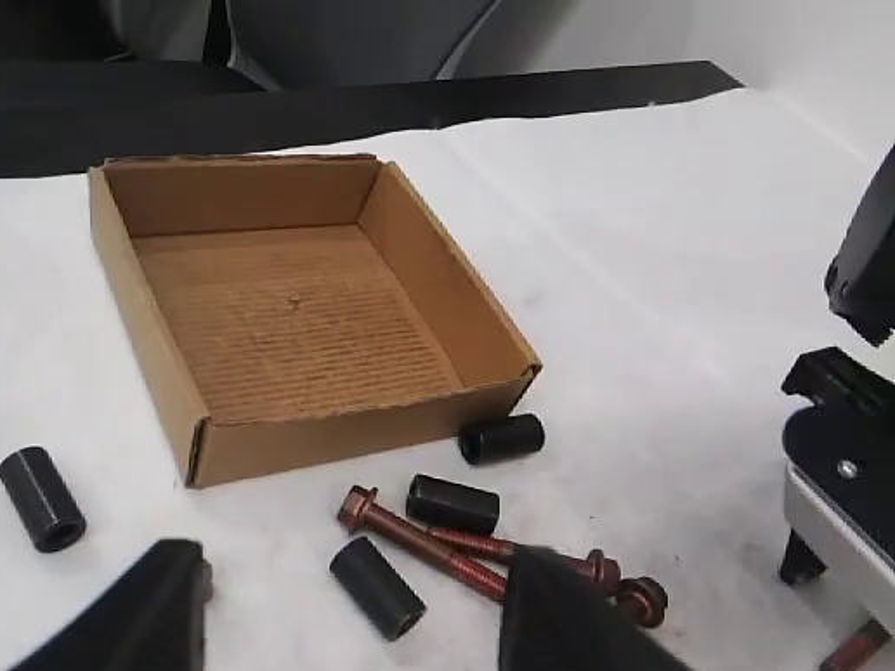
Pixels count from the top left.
Before I do anything, I need to know how wide the cardboard box at (307,442) is. [cm] Reply in plain English.
About 15.9 centimeters, judging by the image.
Looking at this photo, what's the depth of the cardboard box at (307,442)? [cm] Reply in plain English.
The cardboard box at (307,442) sits about 32.7 centimeters away.
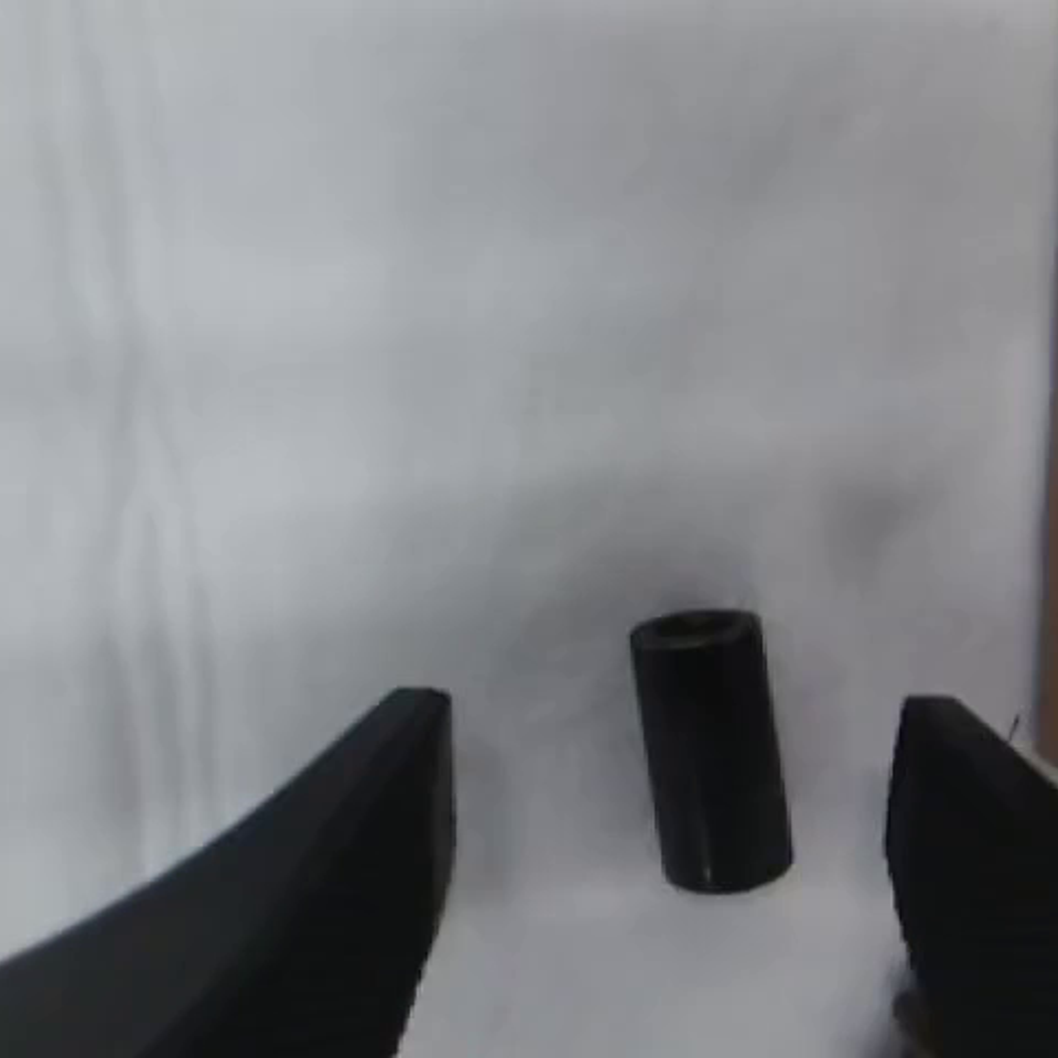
Before I do anything, I need to know how wide the sleeve at (710,752) is. [cm] Reply in plain English.
About 1.9 centimeters, judging by the image.
Looking at this photo, what's the depth of the sleeve at (710,752)? [cm] Reply in plain English.
The sleeve at (710,752) sits about 14.7 centimeters away.
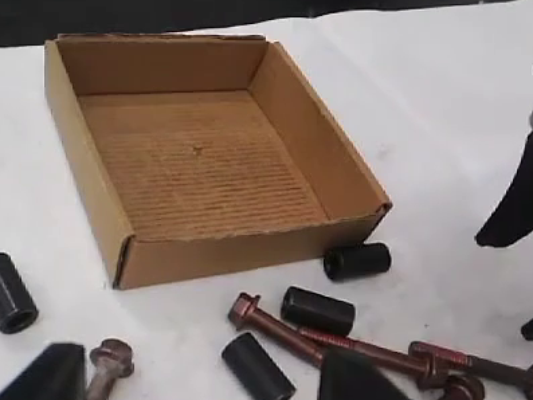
Before I do anything, I need to know how wide the open cardboard box at (207,167) is. [cm] Reply in plain English.
About 15.9 centimeters, judging by the image.
Looking at this photo, what's the depth of the open cardboard box at (207,167)? [cm] Reply in plain English.
The open cardboard box at (207,167) sits about 39.9 centimeters away.
